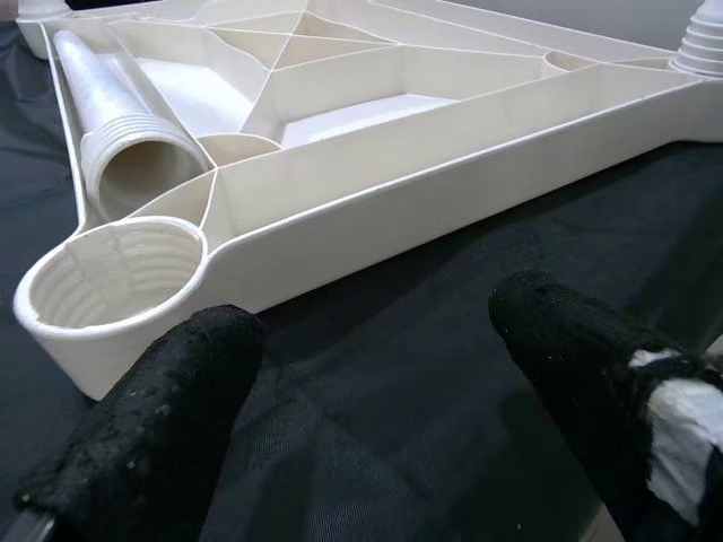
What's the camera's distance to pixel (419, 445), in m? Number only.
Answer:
0.132
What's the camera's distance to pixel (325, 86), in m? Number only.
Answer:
0.315
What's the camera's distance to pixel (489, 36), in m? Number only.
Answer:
0.339
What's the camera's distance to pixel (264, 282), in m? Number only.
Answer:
0.155
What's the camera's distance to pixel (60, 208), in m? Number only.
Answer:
0.232
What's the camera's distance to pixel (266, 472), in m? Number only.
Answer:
0.127
